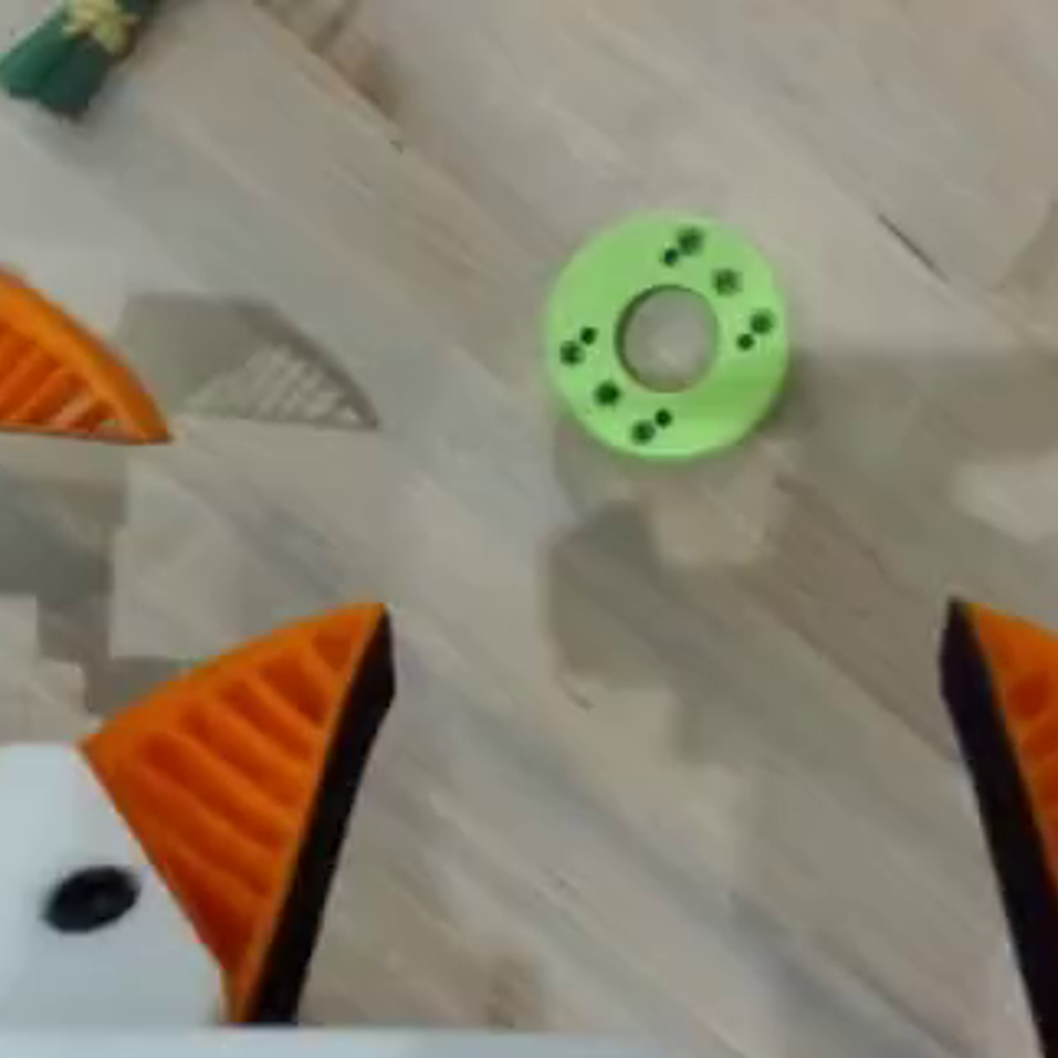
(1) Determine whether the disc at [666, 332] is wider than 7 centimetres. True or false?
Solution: True
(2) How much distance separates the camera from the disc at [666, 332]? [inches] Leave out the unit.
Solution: 17.5
